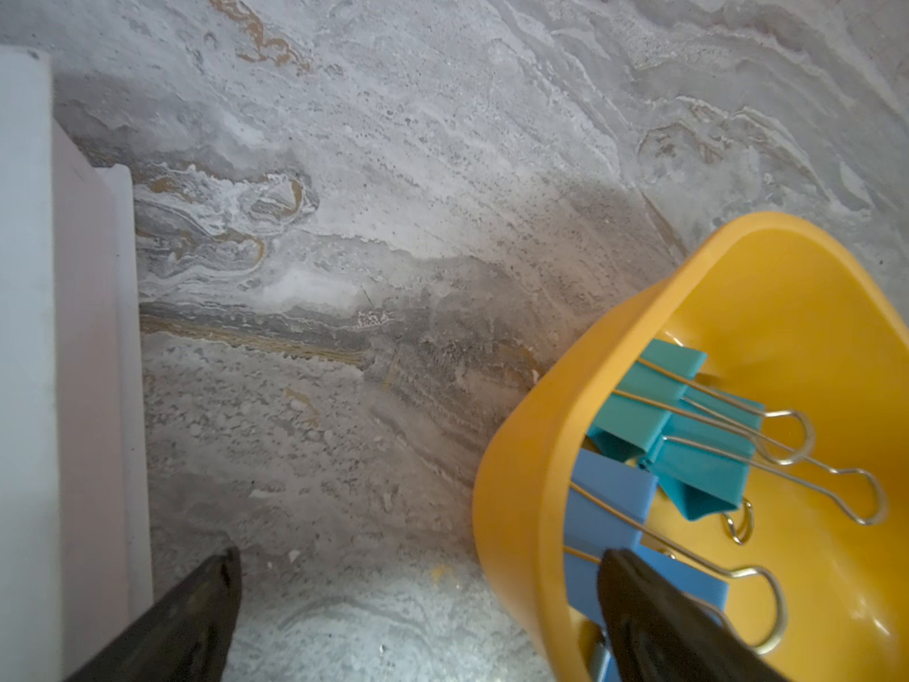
<question>Is the tool tip left of the shallow mustard-yellow plastic tray at pixel (771, 299)? (yes/no)</question>
<answer>yes</answer>
<question>Estimate the vertical offset, in the gripper's own frame, from the end-effector axis to the shallow mustard-yellow plastic tray at pixel (771, 299).</question>
<answer>up by 4.0 centimetres</answer>
<question>What's the along-axis gap between the gripper tips and the shallow mustard-yellow plastic tray at pixel (771, 299)?</question>
<answer>6.4 centimetres</answer>
